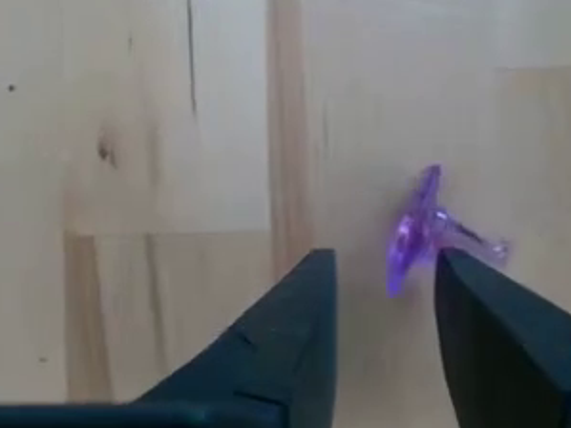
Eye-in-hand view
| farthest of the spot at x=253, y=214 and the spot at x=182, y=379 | The spot at x=253, y=214. |
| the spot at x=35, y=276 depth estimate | 5 inches. |
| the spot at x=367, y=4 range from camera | 5 inches. |
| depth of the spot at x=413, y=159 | 5 inches. |
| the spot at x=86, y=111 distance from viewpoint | 5 inches. |
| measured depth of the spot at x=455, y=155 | 5 inches. |
